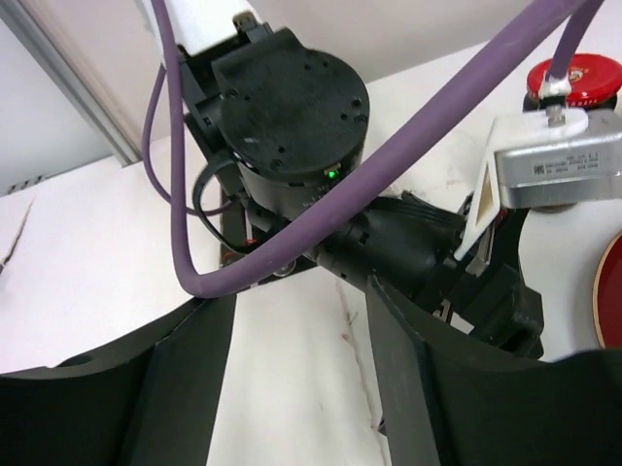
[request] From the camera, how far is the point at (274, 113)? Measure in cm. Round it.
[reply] It's about 15 centimeters away.
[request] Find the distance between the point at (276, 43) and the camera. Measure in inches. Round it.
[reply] Somewhere near 6 inches.
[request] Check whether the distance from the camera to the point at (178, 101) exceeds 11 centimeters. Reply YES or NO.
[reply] YES
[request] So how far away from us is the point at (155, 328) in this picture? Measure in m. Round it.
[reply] The point at (155, 328) sits about 0.09 meters away.
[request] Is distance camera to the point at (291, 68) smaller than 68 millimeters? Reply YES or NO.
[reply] NO
